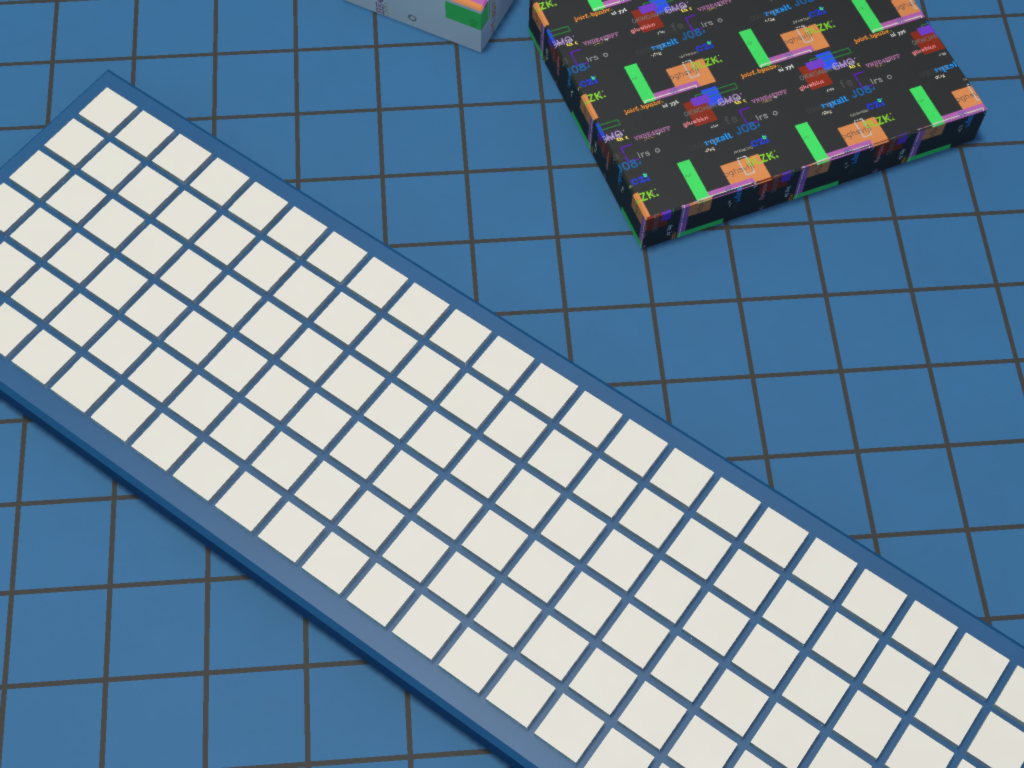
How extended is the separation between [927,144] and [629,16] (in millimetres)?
129

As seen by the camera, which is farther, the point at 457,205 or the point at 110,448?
the point at 457,205

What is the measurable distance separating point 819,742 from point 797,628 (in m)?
0.037

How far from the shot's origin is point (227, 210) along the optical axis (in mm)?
601

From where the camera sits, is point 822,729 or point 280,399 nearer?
point 822,729

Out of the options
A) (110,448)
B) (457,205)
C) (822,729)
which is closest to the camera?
(822,729)

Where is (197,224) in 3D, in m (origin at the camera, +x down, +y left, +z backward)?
(-0.060, 0.117, -0.595)

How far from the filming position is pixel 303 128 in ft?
2.093

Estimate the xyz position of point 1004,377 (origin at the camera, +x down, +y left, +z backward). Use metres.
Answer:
(-0.002, -0.182, -0.589)

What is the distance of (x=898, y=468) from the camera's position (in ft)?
1.870

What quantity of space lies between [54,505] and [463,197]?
0.194 meters

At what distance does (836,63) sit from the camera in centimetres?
63.2

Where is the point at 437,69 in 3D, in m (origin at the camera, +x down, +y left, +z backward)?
(-0.129, 0.031, -0.654)

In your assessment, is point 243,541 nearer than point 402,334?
Yes

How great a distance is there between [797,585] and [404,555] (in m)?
0.132

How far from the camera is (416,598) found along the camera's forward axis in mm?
528

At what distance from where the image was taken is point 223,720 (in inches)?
20.54

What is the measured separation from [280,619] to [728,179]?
0.234 meters

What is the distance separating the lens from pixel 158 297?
579 millimetres

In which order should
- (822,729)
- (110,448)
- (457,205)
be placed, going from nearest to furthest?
(822,729), (110,448), (457,205)

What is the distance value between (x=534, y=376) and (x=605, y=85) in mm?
132

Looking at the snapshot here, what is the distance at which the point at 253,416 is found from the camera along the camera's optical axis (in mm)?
556

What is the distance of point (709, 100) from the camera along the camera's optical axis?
62.2cm
